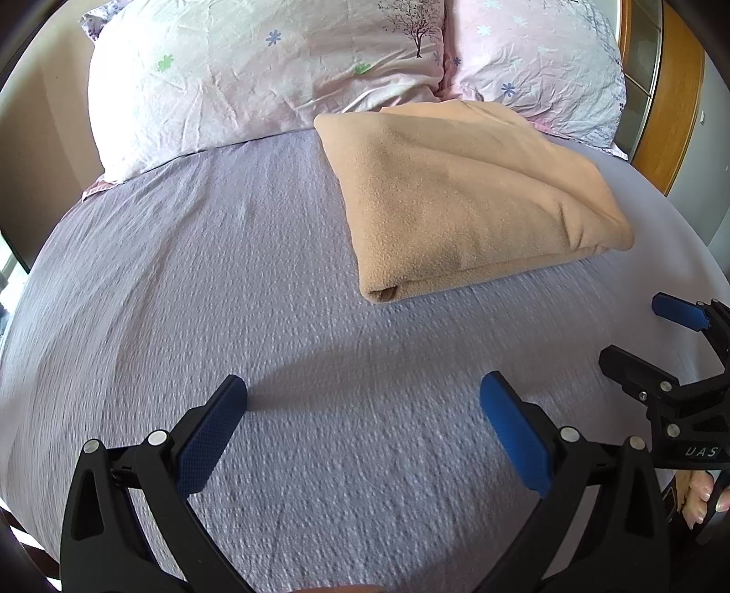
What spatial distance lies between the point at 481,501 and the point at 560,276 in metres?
0.133

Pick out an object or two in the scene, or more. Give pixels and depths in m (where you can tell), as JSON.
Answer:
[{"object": "tan fleece garment", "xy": [466, 192]}, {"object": "lilac bedsheet", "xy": [228, 274], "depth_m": 0.140}]

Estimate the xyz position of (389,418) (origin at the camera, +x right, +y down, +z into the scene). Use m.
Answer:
(0.009, 0.046, 0.097)

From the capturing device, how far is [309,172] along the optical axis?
0.679 ft

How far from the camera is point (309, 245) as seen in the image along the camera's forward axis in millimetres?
153

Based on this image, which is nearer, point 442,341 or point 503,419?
point 503,419

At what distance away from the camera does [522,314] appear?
125 millimetres

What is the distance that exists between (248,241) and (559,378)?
183mm

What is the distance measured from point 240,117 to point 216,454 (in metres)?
0.319

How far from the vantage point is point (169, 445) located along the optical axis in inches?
2.20

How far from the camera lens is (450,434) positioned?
0.303 feet

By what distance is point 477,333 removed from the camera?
119mm

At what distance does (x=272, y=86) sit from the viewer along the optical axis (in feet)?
0.764

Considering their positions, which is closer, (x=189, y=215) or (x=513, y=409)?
(x=513, y=409)

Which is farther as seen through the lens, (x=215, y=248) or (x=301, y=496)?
(x=215, y=248)

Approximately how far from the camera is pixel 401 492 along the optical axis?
79 millimetres

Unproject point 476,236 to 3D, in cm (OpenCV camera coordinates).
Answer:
(5.0, -2.6, 11.6)
